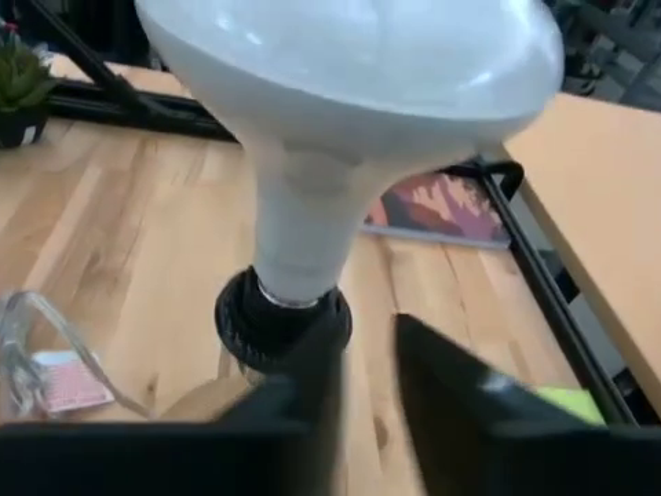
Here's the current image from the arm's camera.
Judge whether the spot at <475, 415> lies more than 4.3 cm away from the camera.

Yes.

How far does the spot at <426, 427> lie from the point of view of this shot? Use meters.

~0.076 m.

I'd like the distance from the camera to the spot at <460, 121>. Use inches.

~3.5 in.

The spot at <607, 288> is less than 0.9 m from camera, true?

Yes.

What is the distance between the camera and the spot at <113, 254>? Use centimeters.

~42.9 cm.

